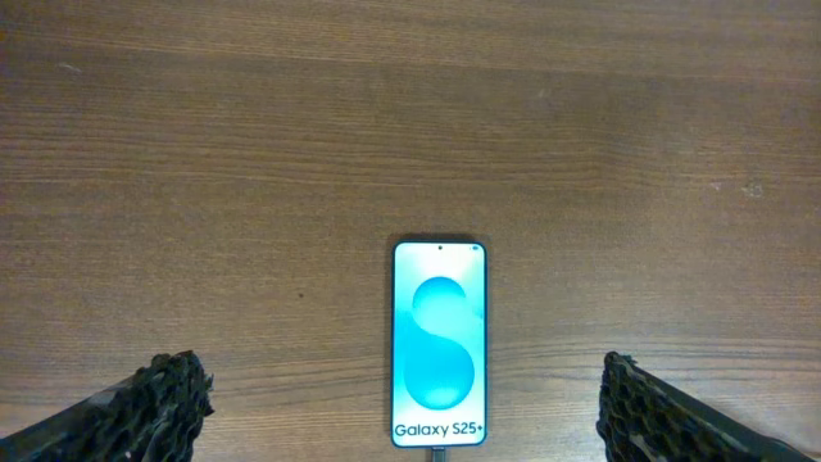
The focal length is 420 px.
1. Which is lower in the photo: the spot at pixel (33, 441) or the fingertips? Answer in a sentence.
The spot at pixel (33, 441) is lower in the photo.
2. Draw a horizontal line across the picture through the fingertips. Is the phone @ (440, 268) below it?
No.
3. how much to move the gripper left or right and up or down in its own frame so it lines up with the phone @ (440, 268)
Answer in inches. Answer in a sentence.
The sideways and vertical offset from the gripper's axis to the phone @ (440, 268) is 0.9 in right and 3.9 in down.
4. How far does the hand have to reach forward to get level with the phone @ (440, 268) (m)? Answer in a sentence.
The fingertips would draw level with the phone @ (440, 268) after a forward move of 0.214 m.
